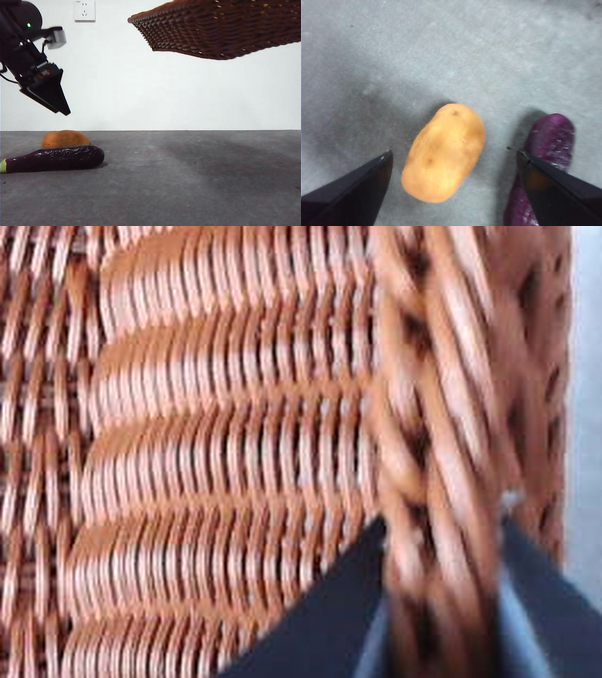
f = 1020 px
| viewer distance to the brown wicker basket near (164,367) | 26cm. |
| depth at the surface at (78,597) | 27cm. |
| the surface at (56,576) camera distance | 28cm. |
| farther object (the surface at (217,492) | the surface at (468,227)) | The surface at (217,492). |
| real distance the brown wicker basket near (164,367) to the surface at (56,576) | 6cm. |
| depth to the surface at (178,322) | 26cm. |
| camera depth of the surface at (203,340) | 25cm. |
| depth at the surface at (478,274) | 11cm. |
